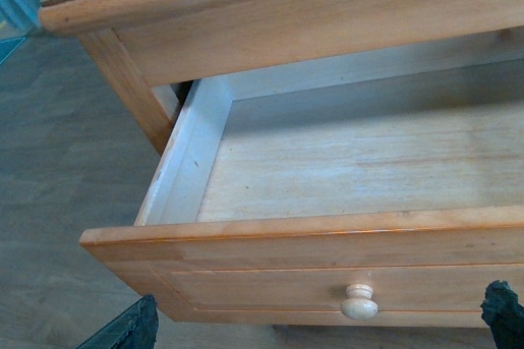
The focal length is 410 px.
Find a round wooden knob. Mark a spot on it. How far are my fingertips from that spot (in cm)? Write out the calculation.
Where the fingertips would meet: pixel (314, 305), depth ≈ 10.0 cm
Round wooden knob: pixel (357, 306), depth ≈ 26.4 cm
Ahead = object depth - fingertip depth = 26.4 - 10.0 = 16.4 cm
Right of the fingertips ≈ 4.1 cm
Down from the fingertips ≈ 3.8 cm
Total distance = √(ahead² + right² + down²) = √(16.4² + 4.1² + 3.8²) = 17.3 cm
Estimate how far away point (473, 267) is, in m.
0.241
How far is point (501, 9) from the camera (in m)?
0.280
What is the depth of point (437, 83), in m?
0.434
